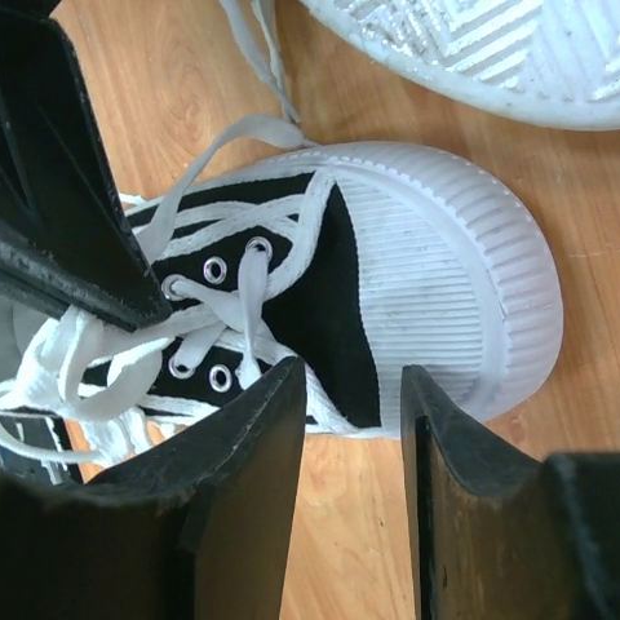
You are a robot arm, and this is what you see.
What distance is the shoe at (353, 257) from the robot's fingertips? Report lengths in inches.
Answer:
1.3 inches.
